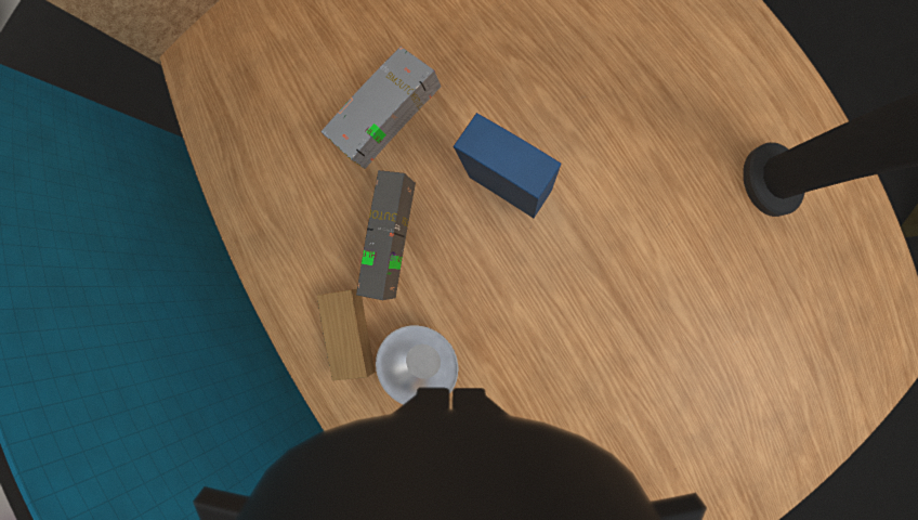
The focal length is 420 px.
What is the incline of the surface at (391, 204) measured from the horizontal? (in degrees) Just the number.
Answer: 1
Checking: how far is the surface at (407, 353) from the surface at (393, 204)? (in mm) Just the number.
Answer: 168
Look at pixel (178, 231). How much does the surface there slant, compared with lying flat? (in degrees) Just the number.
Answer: 90
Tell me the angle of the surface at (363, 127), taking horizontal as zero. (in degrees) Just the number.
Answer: 0
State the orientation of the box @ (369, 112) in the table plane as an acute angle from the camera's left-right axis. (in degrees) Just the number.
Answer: 47
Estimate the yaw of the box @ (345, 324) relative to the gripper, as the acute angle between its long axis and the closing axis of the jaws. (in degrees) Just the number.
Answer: 79
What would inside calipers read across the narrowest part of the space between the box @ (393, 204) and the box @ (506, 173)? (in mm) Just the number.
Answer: 62
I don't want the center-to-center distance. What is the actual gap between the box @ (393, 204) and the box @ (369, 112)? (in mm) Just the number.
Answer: 35
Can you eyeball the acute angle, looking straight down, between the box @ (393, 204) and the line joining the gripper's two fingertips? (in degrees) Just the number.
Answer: 81
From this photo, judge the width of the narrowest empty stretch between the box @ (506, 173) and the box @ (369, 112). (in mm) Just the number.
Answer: 97
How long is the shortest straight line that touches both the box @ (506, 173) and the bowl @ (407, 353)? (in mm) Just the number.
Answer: 156
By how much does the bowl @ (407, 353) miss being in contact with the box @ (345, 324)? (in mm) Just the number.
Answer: 16
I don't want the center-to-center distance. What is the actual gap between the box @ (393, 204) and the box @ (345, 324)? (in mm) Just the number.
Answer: 13
